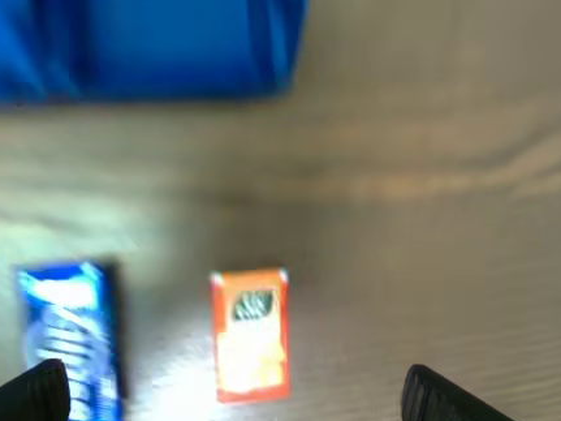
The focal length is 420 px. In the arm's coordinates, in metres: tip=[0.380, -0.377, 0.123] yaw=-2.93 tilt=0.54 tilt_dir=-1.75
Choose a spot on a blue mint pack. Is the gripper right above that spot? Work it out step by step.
Blue mint pack: at (63, 290)
Spot straight below the gripper: (186, 307)
Offset right in the image ≈ -0.059 m
Offset up in the image ≈ 0.013 m
Image right, in the arm's axes = (cos(yaw), sin(yaw)) = (cos(-2.93), sin(-2.93)) = (-0.978, -0.210)
Image up, in the arm's axes = (-sin(yaw), cos(yaw)) = (0.210, -0.978)
Move = offset right × image right + offset up × image up = -0.059 × (-0.978, -0.210) + 0.013 × (0.210, -0.978) = (0.060, 0.000) m
New position = tip + move = (0.380, -0.377) + (0.060, 0.000) = (0.440, -0.377) m
Length of the move = √(0.060² + 0.000²) = 0.060 m
Lined up (within 0.02 m)? 0.060 ≥ 0.02, so no
